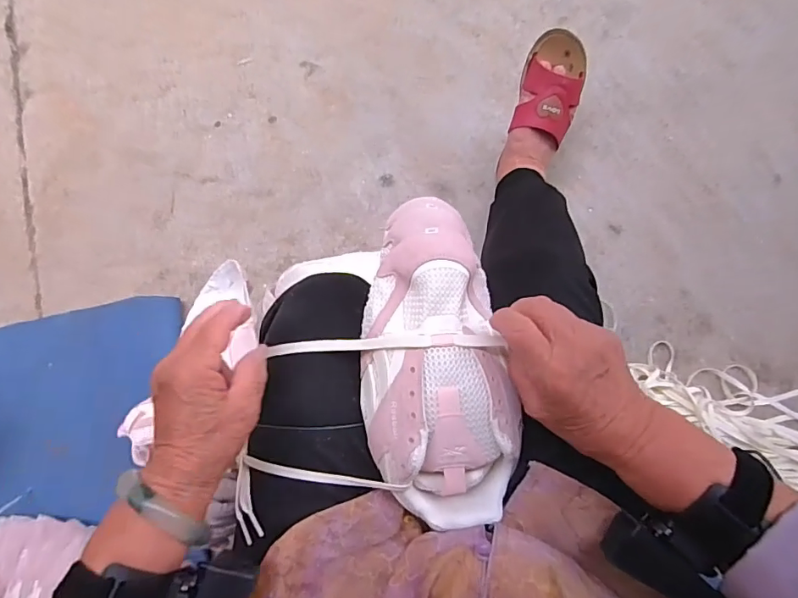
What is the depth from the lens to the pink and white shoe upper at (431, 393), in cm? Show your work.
Edge pixels: (395, 209), (474, 525)
Physical span across the view ≈ 25.7 cm
Span in pixels = sqrt((474 - 395)^2 + (525 - 209)^2) = 326 px
Focal length ≈ 480 px
Distance = focal length * physical span / span in pixels = 480 * 25.7 / 326 = 37.8 cm
